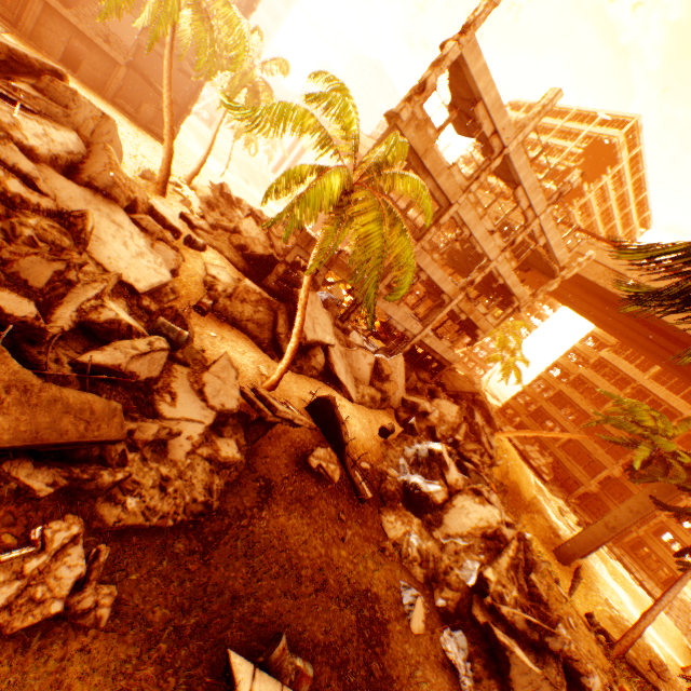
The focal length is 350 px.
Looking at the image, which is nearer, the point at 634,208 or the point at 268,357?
the point at 268,357

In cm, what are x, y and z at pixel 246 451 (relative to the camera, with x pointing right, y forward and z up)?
(-261, 912, -281)

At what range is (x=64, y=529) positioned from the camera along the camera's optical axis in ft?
13.7

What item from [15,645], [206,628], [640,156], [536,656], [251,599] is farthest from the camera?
[640,156]

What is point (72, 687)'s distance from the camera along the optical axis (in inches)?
143

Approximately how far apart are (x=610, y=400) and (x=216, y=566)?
46.5 m

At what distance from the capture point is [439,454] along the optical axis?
45.3 feet

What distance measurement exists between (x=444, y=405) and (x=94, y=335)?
1827cm

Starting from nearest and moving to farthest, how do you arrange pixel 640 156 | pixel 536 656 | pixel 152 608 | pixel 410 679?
1. pixel 152 608
2. pixel 410 679
3. pixel 536 656
4. pixel 640 156

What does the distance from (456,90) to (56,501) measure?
1909 centimetres

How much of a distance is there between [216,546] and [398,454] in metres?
8.67

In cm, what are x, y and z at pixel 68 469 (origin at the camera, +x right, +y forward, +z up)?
(-430, 537, -192)

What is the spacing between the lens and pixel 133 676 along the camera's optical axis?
4391 mm

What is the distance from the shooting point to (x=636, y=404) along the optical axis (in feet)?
70.4

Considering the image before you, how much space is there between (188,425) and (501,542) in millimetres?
10958

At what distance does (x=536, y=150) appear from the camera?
5650 centimetres

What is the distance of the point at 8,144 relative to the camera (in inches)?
309

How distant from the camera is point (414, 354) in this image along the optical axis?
24.5m

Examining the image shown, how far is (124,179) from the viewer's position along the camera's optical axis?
1091cm

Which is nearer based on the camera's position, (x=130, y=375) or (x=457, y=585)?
(x=130, y=375)

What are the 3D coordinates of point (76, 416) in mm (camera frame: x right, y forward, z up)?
(-4023, 5160, -1056)

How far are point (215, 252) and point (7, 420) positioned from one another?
1377 cm
